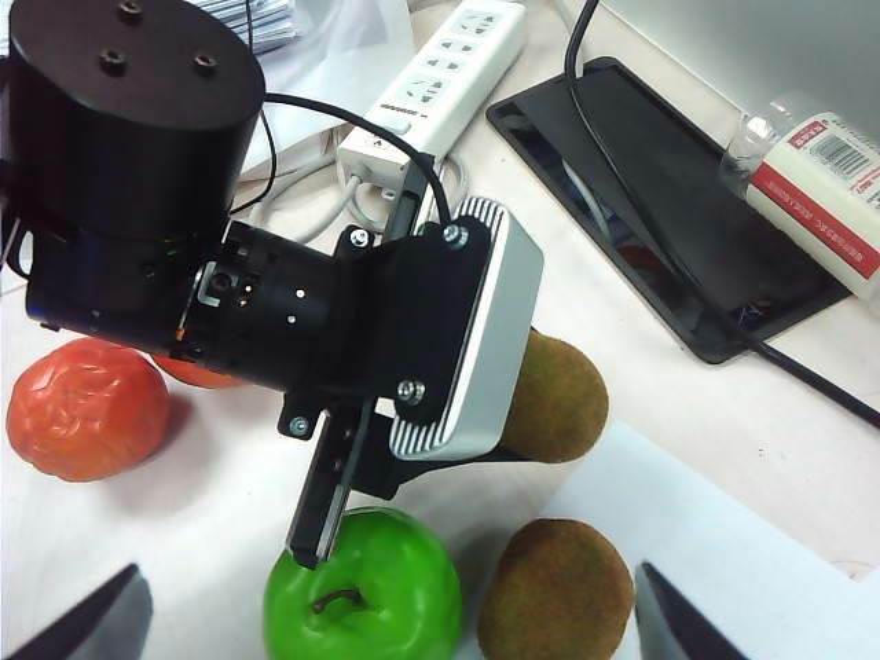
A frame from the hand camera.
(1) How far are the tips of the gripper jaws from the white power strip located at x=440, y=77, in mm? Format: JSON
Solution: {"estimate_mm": 418}
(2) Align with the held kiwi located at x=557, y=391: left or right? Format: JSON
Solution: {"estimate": "right"}
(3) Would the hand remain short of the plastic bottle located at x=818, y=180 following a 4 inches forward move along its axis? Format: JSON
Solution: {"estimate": true}
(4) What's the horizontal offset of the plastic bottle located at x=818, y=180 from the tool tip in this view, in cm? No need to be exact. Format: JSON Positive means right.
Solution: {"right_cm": 20}
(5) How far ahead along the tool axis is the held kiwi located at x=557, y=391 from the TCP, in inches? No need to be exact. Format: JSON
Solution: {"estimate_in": 5}
